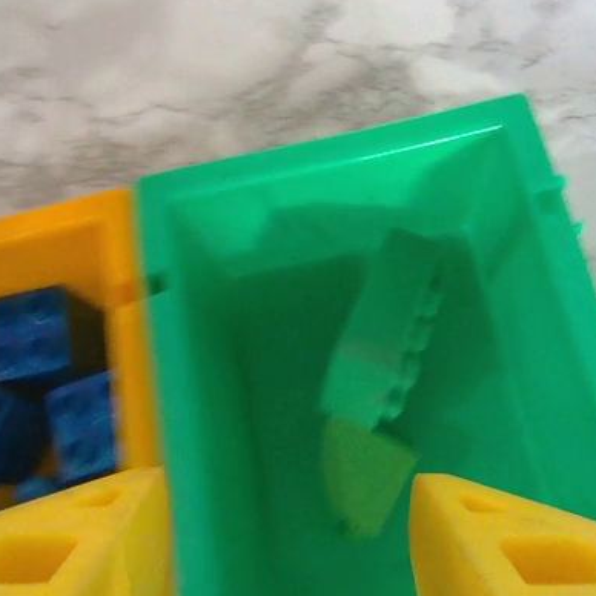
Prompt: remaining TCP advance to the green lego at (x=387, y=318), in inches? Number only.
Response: 4

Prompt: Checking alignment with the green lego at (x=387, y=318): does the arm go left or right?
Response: right

